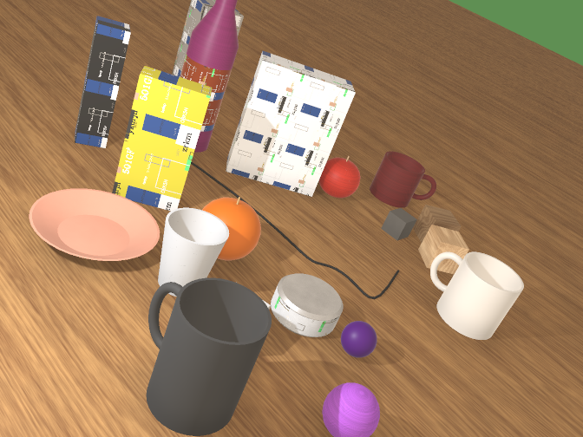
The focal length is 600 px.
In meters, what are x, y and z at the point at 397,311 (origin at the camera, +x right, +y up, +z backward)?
(0.147, -0.129, -0.821)

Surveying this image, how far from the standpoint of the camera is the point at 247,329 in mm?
566

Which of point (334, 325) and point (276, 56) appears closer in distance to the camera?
point (334, 325)

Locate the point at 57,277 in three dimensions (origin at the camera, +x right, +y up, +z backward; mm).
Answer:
(-252, -63, -654)

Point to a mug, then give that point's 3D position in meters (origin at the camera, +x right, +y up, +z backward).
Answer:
(474, 296), at (0.248, -0.105, -0.802)

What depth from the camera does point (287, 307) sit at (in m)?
0.697

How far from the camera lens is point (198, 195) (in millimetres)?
902

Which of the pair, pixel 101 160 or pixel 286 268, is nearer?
pixel 286 268

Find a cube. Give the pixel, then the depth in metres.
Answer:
[398,224], 0.994 metres

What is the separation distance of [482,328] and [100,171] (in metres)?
0.583

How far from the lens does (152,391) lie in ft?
1.784

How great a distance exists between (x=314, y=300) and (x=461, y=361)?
0.222 metres

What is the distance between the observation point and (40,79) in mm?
1053

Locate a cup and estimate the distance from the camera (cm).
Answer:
(188,254), 65.2 cm

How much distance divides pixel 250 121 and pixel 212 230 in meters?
0.302

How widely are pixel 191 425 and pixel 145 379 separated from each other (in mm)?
73

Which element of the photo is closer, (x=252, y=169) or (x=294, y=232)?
(x=294, y=232)

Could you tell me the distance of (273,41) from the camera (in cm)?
185.5

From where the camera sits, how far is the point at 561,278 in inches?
43.37

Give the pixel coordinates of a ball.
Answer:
[358,339]

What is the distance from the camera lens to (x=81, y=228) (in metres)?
0.733
